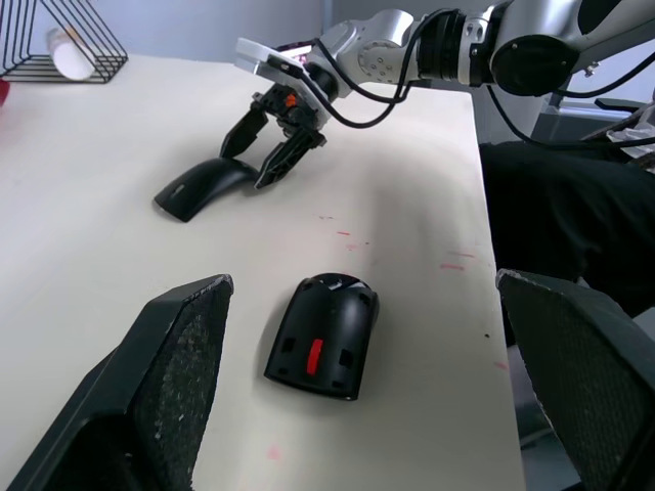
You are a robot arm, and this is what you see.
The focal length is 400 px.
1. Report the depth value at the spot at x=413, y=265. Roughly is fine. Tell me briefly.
Depth: 342 mm.
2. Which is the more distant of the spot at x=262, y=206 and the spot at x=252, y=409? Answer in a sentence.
The spot at x=262, y=206 is deeper.
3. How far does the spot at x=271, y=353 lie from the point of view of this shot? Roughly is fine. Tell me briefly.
Estimated at 251 mm.
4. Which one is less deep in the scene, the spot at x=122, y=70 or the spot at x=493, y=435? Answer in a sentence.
The spot at x=493, y=435 is nearer.
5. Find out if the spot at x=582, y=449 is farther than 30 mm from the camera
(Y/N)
Y.
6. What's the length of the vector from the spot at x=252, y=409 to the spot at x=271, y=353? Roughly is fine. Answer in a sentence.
My estimate is 34 mm.
